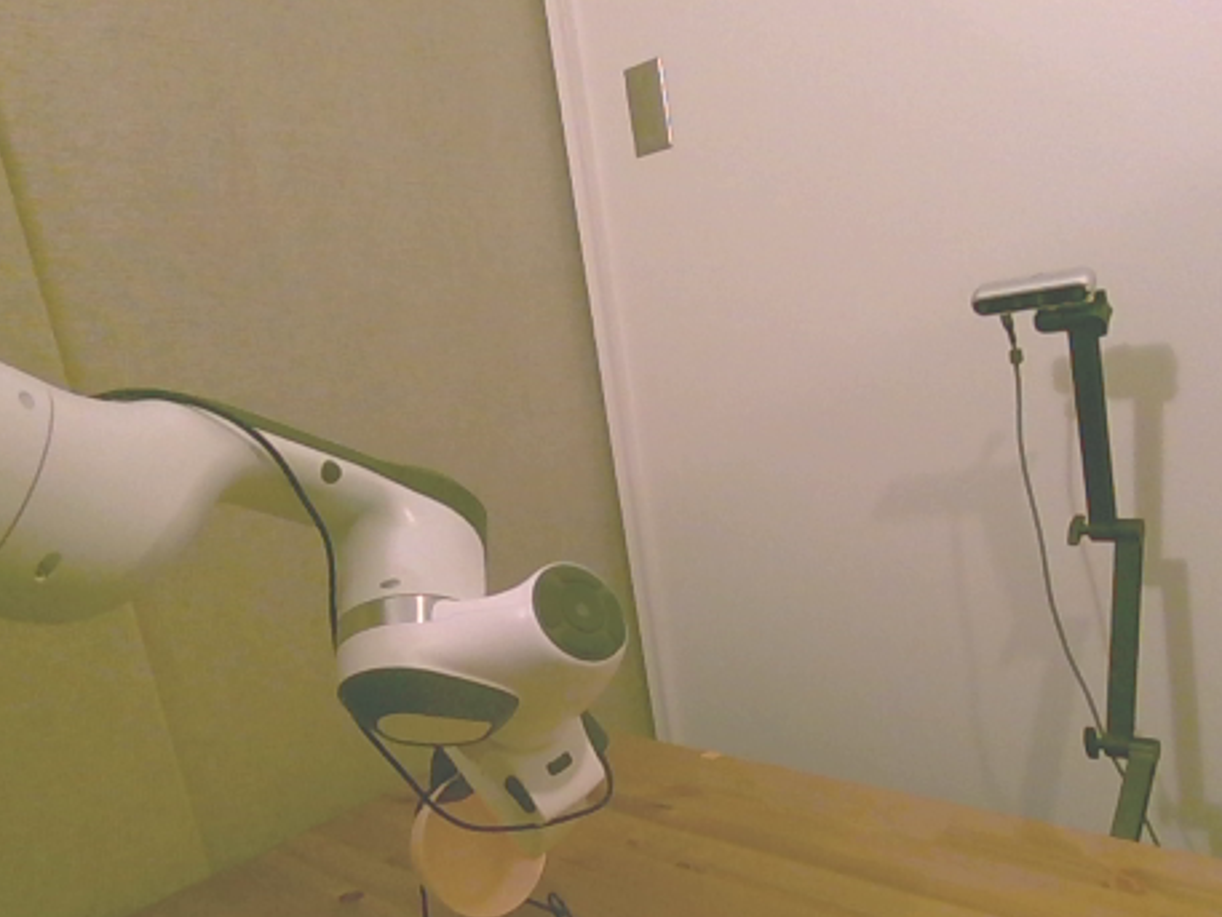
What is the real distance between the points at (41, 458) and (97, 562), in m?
0.050
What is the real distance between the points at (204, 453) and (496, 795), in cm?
36.9
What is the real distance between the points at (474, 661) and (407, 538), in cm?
9.4
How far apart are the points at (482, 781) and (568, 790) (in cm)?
9.2
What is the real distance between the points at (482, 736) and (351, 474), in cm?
18.5
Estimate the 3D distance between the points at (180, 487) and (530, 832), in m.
0.391
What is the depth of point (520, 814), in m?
0.797
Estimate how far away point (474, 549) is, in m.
0.691
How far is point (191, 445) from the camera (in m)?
0.527
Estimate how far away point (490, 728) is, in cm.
66.7
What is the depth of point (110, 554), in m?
0.472
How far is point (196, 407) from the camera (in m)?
0.555
